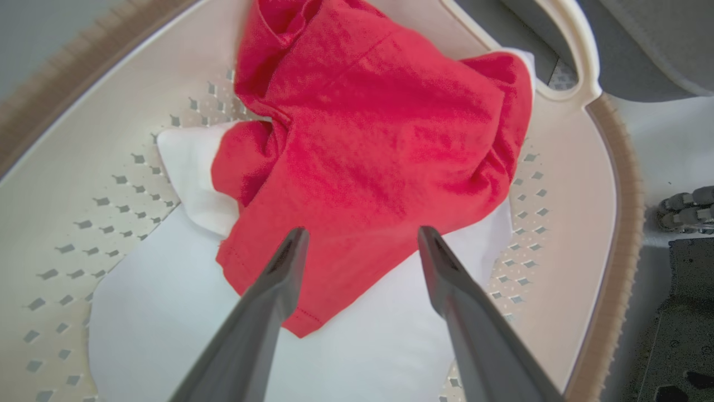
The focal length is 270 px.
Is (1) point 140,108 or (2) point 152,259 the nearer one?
(1) point 140,108

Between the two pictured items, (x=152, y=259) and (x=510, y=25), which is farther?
(x=510, y=25)

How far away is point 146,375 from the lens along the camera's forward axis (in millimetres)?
153

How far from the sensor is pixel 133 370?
0.151 m

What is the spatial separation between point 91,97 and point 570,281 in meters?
0.230

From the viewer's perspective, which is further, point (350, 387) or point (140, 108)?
point (350, 387)

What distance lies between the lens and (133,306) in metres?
0.156

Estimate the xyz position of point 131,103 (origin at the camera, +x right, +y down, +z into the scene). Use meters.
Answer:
(-0.093, -0.045, 0.108)

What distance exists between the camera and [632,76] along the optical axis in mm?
264

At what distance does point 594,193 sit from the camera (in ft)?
0.479

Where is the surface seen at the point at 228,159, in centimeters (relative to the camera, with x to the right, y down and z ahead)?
(-6.5, -2.7, 13.7)

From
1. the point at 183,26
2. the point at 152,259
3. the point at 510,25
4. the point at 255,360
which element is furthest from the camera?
the point at 510,25

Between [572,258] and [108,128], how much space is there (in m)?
0.231

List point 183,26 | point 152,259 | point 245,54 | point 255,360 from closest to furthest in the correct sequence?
point 255,360
point 183,26
point 245,54
point 152,259

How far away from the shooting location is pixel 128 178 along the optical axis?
129 mm

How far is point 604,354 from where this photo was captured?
0.112m

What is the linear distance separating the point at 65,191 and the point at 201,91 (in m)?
0.072

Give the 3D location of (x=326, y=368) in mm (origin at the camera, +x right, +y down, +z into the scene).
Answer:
(-19, 100, 174)

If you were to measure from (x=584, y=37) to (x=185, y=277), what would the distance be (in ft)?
0.816

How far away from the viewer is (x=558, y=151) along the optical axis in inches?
6.24

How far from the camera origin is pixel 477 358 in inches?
2.41

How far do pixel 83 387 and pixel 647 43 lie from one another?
495 mm

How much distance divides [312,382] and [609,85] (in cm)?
42.0
